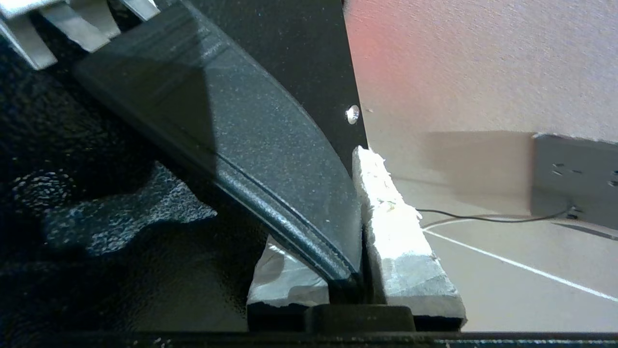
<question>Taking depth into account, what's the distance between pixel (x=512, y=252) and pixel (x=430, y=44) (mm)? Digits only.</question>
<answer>464</answer>
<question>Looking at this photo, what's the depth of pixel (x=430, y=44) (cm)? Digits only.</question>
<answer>29.1</answer>
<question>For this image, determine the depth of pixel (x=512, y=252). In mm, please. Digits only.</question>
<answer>569</answer>
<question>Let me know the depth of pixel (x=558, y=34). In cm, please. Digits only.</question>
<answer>22.6</answer>
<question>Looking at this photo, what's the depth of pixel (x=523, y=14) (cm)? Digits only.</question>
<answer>22.9</answer>
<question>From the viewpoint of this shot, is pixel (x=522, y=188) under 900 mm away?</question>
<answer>Yes.</answer>
